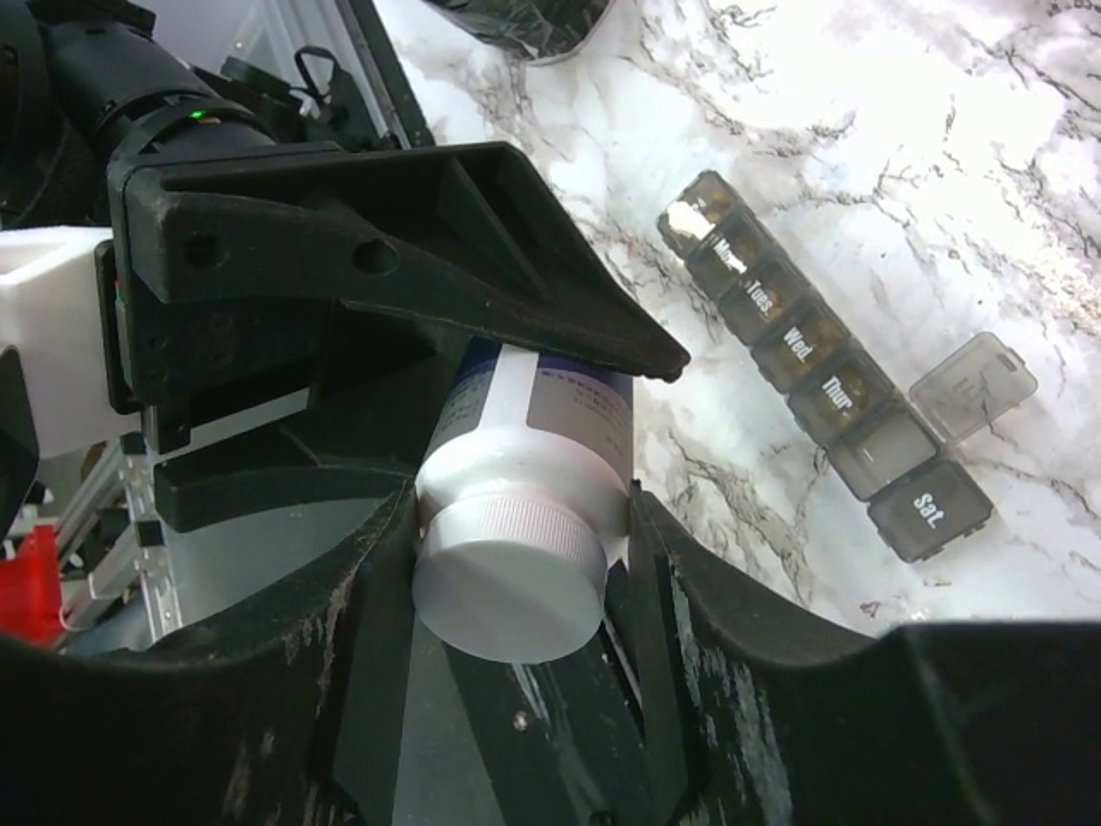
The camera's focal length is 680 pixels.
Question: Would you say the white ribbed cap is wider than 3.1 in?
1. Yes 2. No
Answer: 2

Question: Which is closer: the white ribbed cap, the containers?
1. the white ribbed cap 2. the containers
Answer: 1

